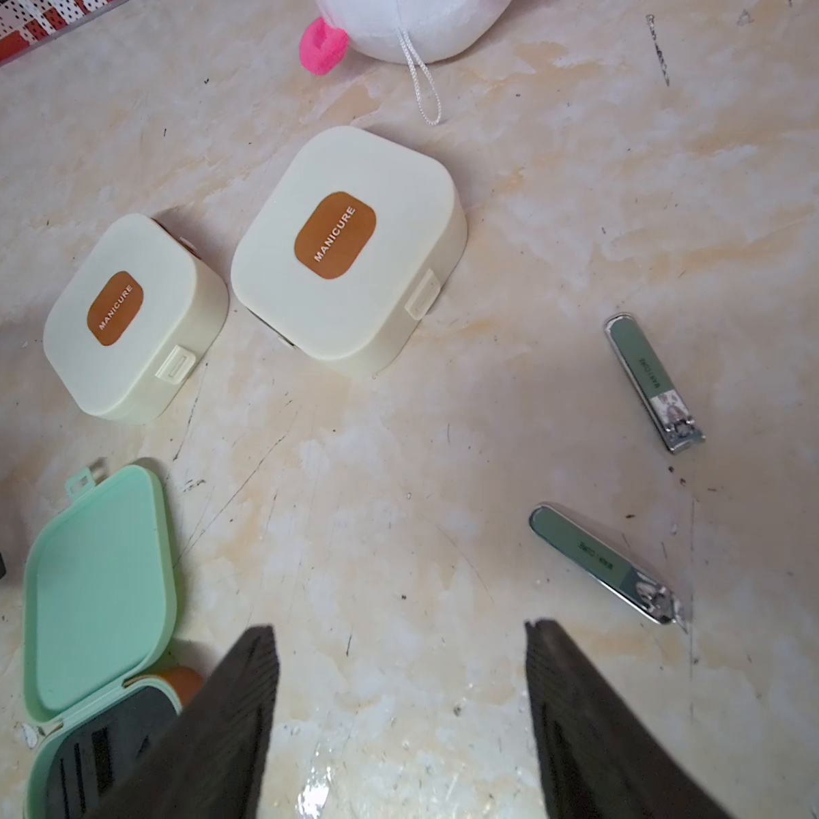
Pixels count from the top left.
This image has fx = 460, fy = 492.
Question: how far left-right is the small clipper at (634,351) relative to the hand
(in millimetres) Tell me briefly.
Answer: Roughly 101 millimetres right for the small clipper at (634,351).

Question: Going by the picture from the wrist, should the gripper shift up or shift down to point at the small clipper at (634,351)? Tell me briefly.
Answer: Up, as the camera sees it.

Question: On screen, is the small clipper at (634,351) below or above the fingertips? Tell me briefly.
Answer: In the frame, the small clipper at (634,351) is above the fingertips.

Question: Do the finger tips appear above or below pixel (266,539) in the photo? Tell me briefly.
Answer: In the photo, the finger tips are below pixel (266,539).

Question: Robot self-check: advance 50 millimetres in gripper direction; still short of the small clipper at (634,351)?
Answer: Yes

